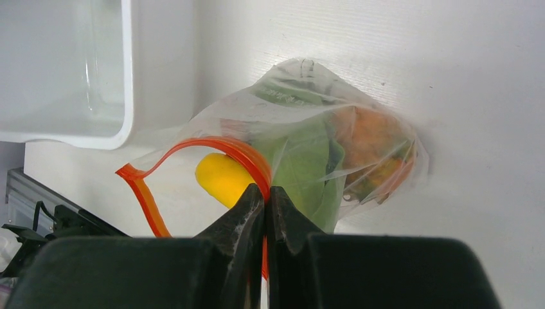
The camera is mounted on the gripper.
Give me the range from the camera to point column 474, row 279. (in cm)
3.1 cm
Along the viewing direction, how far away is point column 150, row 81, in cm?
32.2 cm
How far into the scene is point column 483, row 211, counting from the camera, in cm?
30.6 cm
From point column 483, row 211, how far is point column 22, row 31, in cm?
69.6 cm
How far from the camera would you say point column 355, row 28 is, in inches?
13.3 in
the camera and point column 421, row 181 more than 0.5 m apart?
no
